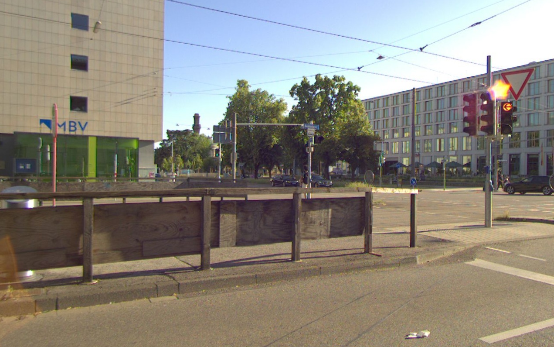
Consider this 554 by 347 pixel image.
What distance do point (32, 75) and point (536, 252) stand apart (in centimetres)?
3728

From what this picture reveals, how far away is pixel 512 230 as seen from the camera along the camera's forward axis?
404 inches

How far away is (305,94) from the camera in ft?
220

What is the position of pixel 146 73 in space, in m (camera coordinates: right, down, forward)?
(-11.63, -8.55, 38.88)

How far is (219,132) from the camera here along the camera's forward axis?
35.0 metres

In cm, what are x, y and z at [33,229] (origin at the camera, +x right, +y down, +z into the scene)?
(-273, 60, 495)

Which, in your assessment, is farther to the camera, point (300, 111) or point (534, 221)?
point (300, 111)

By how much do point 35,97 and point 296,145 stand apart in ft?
140

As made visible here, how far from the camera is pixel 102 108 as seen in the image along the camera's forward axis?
122 ft

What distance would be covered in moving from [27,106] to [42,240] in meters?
34.7

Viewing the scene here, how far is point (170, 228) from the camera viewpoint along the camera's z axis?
5.61m

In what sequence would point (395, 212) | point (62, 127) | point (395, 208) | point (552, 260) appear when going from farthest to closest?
point (62, 127) > point (395, 208) > point (395, 212) > point (552, 260)

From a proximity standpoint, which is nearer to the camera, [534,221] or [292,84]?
[534,221]

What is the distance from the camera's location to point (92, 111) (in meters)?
36.9

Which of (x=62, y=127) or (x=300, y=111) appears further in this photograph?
(x=300, y=111)

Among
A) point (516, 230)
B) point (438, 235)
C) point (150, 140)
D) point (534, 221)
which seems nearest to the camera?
point (438, 235)

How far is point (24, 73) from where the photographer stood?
113 feet

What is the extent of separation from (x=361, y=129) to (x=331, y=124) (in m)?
5.97

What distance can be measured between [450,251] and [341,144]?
52.4 meters

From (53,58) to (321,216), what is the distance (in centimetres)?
3565

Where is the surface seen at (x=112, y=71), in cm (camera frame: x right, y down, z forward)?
(-1412, -844, 3757)

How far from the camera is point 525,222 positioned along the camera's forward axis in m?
11.5

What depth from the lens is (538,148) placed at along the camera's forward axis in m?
75.1
